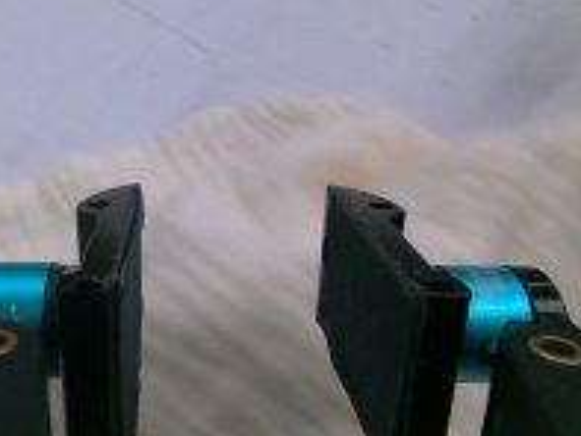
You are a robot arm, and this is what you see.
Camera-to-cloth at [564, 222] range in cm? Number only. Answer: 24.7
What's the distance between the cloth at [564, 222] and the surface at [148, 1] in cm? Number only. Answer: 20.0
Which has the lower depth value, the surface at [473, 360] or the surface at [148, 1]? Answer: surface at [473, 360]
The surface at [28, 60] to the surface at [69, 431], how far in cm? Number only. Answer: 22.4
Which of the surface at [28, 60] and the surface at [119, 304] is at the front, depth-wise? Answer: surface at [119, 304]
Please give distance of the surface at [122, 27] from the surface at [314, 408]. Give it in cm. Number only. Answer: 19.2
